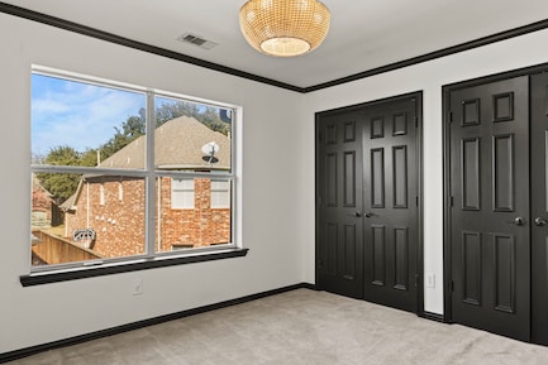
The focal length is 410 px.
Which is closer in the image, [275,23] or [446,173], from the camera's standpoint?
[275,23]

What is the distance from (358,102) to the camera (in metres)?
4.55

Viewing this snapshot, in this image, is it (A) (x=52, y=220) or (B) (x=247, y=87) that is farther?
(B) (x=247, y=87)

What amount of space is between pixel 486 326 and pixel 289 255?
7.69 feet

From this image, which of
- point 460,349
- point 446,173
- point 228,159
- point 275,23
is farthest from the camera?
point 228,159

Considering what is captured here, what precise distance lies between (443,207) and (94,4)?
3.28 metres

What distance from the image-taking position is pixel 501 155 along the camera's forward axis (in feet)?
10.9

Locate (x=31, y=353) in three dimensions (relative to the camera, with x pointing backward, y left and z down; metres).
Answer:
(-3.11, 1.77, 1.25)

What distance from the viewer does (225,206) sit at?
453 centimetres

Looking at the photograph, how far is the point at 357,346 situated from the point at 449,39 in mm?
2694

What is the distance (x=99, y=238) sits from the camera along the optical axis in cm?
363

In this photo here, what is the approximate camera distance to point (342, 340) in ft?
10.7

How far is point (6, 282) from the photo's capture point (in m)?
3.06

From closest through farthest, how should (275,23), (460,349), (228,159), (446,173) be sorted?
(275,23) < (460,349) < (446,173) < (228,159)

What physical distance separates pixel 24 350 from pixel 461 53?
4.27m

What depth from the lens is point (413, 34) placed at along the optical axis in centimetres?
339

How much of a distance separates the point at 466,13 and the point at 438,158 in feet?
4.32

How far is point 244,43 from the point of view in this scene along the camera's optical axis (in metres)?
3.71

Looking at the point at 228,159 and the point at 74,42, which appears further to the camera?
the point at 228,159

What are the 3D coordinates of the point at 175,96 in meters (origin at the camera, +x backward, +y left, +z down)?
(-4.09, 0.94, -0.83)

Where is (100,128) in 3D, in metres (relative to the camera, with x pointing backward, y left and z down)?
(-3.67, 1.47, -0.46)

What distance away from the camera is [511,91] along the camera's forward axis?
3271 millimetres

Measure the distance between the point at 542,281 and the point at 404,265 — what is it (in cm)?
127
